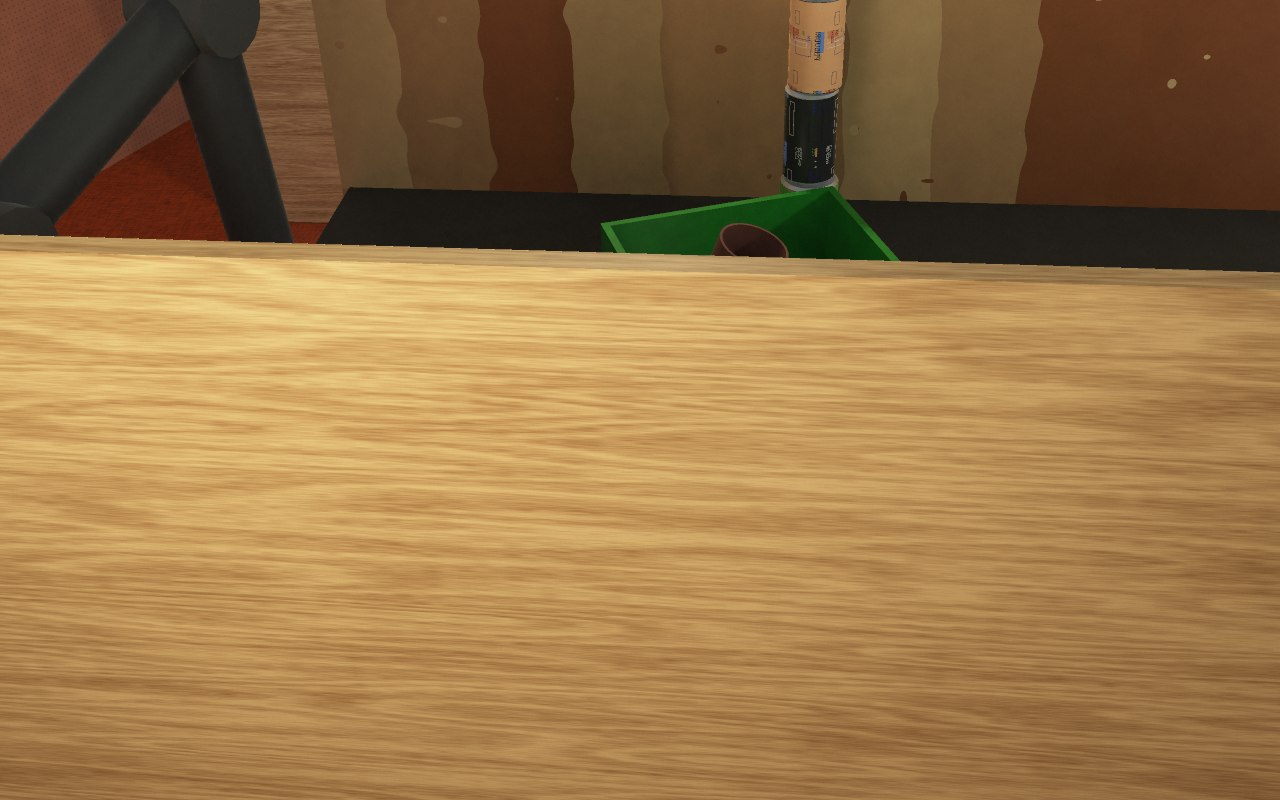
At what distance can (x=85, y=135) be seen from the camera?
116.3cm

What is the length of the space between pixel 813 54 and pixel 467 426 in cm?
95.4

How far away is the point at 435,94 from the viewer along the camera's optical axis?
2003 mm

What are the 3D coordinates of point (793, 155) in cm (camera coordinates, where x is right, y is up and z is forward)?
(19.2, 30.6, 180.5)

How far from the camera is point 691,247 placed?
1.780 meters

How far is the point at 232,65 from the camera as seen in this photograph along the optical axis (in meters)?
1.293

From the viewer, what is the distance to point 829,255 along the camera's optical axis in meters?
1.829

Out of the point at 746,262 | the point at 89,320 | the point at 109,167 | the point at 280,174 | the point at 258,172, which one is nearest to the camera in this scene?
the point at 746,262

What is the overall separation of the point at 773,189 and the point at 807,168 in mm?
225

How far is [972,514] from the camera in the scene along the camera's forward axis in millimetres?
922

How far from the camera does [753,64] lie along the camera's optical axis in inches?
75.89

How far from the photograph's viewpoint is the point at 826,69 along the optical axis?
1.728 m

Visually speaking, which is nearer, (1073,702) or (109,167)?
(1073,702)

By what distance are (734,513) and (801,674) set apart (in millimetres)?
152

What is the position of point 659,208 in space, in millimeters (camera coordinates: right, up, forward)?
(27, 268, 2021)

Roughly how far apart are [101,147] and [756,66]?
98.9 centimetres

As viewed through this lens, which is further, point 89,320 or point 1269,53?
point 1269,53
